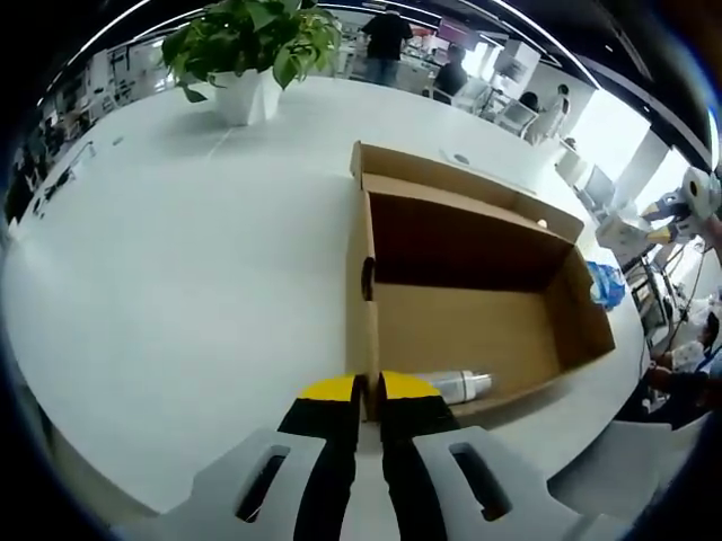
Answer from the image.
depth check: the point at (297, 91) vs the point at (308, 354), which is farther Answer: point at (297, 91)
How far into the scene is the point at (379, 79), counting from the camera? Answer in inches. Leave out the unit. Answer: 79.2
How much distance separates the camera from the point at (486, 107)? Answer in inches. Leave out the unit. Answer: 89.5
